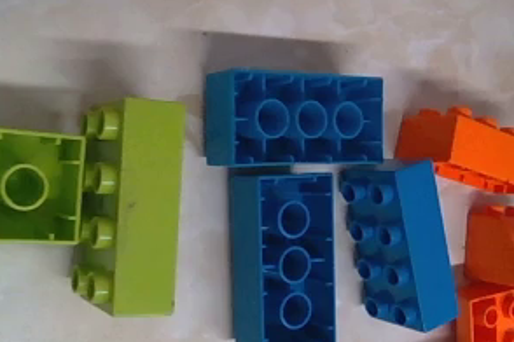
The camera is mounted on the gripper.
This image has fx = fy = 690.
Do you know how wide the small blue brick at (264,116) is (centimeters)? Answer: 3.1 cm.
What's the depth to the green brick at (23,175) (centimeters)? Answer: 19.6 cm.
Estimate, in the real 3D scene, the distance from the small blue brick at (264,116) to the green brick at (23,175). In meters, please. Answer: 0.084 m.
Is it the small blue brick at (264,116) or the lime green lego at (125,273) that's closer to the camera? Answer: The lime green lego.
